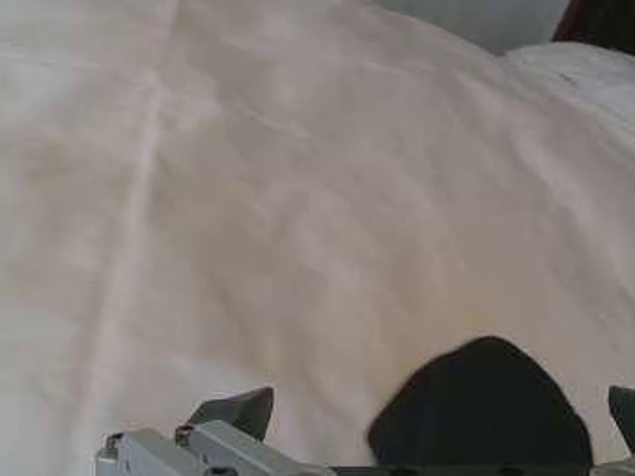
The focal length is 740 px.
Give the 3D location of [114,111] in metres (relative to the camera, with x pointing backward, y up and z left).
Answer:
(-0.501, 0.084, 0.132)

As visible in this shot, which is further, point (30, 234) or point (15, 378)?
point (30, 234)

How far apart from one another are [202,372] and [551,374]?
0.712 feet

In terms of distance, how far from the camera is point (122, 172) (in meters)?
0.430

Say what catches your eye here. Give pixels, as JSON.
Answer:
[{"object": "shirt", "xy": [484, 392]}]

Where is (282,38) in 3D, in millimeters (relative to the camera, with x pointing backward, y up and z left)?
(-811, 218, 36)

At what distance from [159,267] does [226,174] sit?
13.4 centimetres

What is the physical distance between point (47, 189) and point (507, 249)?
321 millimetres

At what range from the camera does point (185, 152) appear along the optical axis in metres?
0.483

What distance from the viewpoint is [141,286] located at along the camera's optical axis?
13.28 inches

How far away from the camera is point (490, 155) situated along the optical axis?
0.729 metres

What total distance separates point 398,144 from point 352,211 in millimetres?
174

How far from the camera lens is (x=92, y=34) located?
61.1 centimetres

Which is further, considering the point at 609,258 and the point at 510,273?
the point at 609,258

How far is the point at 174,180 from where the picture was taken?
0.444m

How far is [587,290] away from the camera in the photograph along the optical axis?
53.3cm

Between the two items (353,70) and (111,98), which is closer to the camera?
(111,98)

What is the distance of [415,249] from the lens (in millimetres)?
491
